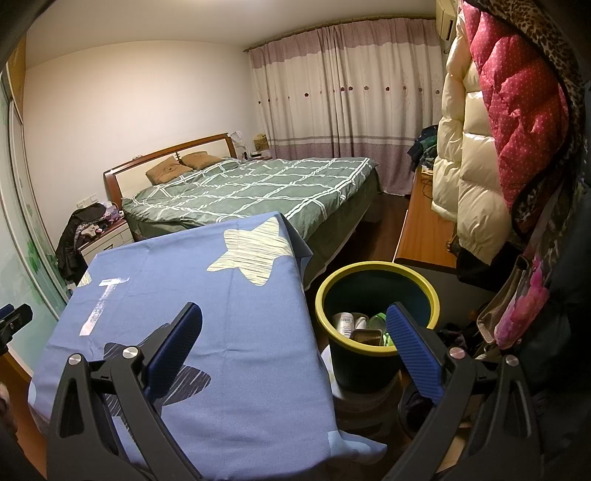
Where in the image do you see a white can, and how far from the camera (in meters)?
[342,323], 0.429 meters

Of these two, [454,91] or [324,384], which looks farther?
[454,91]

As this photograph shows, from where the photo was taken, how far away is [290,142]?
3228mm

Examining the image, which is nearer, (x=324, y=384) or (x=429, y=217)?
(x=324, y=384)

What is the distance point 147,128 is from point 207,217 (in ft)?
6.206

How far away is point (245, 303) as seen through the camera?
34.9cm

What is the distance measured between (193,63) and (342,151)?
8.195 feet

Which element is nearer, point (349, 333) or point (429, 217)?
point (349, 333)

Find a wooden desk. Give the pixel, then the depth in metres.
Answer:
(425,229), 0.805 metres

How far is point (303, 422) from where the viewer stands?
0.579 feet

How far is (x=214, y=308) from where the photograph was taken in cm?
34.3

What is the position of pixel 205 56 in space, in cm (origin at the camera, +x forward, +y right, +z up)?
(226.6, -127.2, 269.4)

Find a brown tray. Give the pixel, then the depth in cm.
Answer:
[366,337], 39.4 cm

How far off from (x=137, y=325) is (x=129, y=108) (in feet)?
8.861

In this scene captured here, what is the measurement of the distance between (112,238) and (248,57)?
3454 millimetres

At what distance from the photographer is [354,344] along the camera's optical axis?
0.992ft

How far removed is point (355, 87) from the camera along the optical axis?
7.779 feet

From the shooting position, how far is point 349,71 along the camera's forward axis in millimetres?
2288

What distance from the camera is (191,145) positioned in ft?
8.321

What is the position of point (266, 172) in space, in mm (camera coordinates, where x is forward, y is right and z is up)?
(2044, -252, 653)
